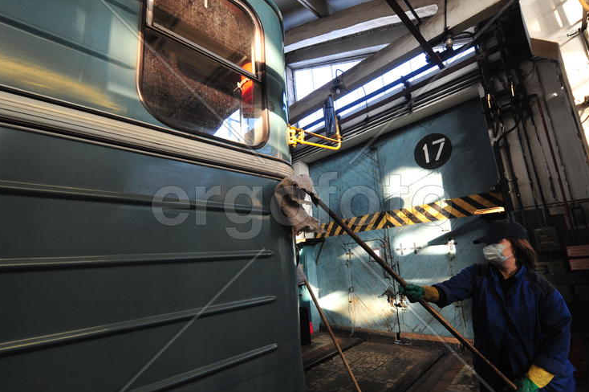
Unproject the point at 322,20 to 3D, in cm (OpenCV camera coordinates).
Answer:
(57, -345, 548)

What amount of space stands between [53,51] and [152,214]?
77 centimetres

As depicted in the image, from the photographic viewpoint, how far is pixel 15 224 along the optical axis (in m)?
1.00

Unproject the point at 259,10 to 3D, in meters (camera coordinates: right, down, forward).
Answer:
(-0.25, -1.37, 2.09)

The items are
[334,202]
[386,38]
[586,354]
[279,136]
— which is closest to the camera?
[279,136]

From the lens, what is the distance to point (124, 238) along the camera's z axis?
1.21m

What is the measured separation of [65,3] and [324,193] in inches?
258

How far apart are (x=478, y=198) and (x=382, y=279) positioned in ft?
8.50

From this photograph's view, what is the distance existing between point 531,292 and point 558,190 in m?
3.21

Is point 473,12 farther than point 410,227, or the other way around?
point 410,227

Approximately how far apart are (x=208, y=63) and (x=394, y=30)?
18.1 feet

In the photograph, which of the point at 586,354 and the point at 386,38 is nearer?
the point at 586,354

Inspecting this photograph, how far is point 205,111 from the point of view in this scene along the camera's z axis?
5.66 feet

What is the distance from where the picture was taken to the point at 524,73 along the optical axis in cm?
425

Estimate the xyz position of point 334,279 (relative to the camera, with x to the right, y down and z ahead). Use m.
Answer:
(1.06, 2.17, 6.95)

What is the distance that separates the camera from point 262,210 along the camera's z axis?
5.63 feet

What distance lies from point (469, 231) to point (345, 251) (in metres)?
2.87

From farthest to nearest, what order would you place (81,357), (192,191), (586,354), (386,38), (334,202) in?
1. (334,202)
2. (386,38)
3. (586,354)
4. (192,191)
5. (81,357)

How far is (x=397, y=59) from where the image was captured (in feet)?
15.0

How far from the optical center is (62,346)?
1.00m

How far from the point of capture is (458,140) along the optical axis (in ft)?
16.8

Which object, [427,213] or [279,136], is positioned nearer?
[279,136]

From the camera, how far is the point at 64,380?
1.00 meters
